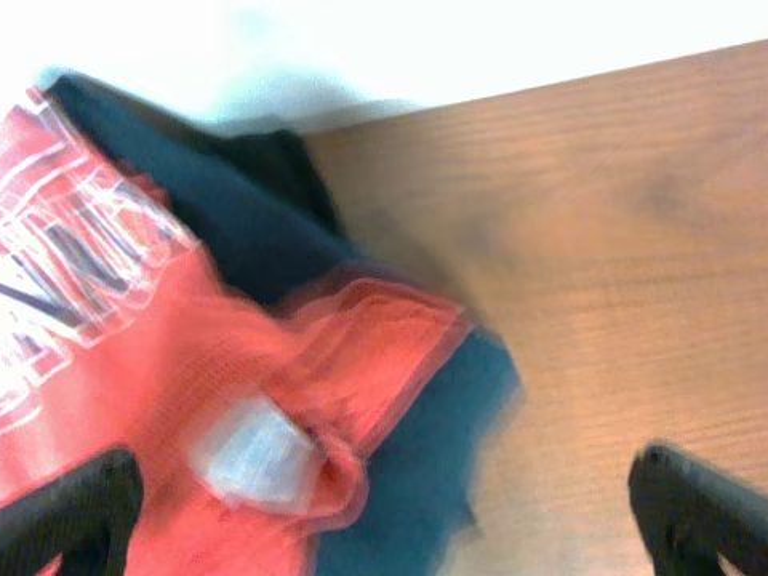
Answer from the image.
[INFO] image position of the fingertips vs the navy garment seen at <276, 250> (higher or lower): lower
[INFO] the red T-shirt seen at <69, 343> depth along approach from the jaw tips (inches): 3.2
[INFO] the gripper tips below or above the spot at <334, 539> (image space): above
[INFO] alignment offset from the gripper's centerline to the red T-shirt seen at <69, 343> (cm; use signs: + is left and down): [11.0, 2.4]
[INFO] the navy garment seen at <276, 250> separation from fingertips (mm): 141
